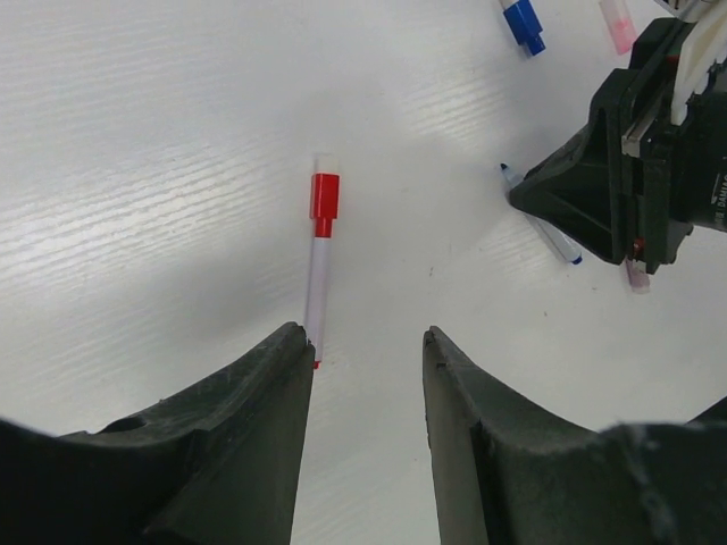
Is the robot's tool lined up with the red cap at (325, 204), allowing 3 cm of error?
no
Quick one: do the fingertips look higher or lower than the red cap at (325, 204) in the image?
In the image, the fingertips appear lower than the red cap at (325, 204).
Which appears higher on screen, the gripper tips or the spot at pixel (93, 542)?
In the 2D image, the gripper tips appear higher than the spot at pixel (93, 542).
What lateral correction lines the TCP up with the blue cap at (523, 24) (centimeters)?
8.9 cm right, approximately.
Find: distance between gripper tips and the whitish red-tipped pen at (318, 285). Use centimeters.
Estimated at 12.2 cm.
